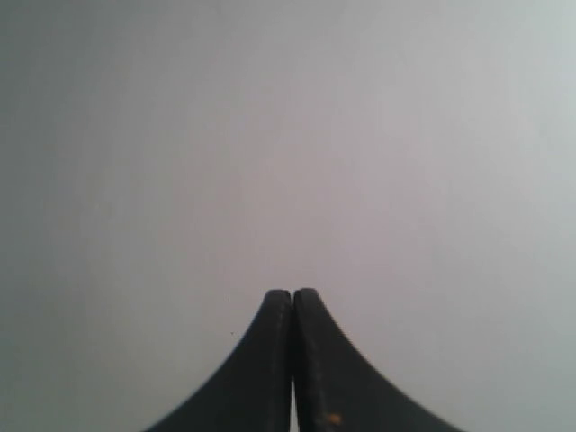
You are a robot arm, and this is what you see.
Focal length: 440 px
The camera sees the point at 151,126 at a depth of 51 cm.
From the viewpoint of this photo, the point at 158,75 is 51 cm away.
The camera is separated from the point at 180,106 by 51 cm.
